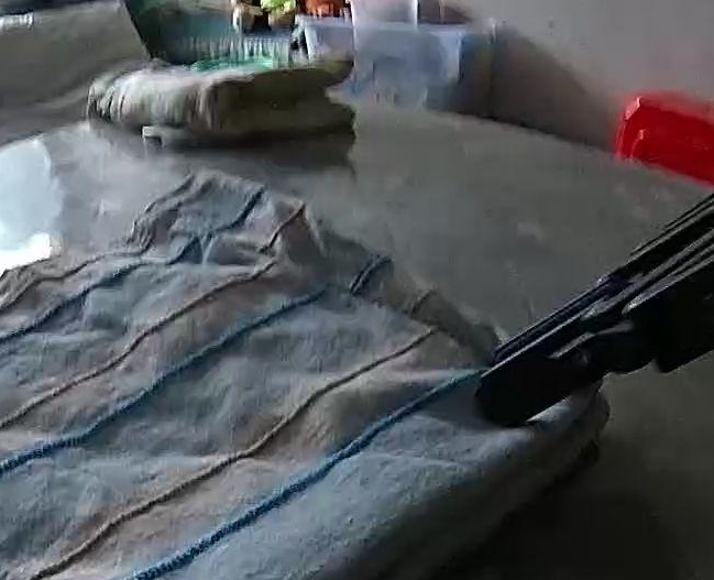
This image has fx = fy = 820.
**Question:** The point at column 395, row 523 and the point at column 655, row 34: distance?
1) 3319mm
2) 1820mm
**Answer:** 2

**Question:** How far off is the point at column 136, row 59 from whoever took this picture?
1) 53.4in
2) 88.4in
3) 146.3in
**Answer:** 2

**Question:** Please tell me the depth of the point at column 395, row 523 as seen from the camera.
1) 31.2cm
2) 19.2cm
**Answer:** 2

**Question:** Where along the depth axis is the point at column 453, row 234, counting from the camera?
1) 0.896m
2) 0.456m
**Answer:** 2

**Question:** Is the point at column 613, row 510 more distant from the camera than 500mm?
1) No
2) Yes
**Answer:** 1

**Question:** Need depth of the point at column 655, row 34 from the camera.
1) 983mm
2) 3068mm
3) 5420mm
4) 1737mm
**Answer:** 4

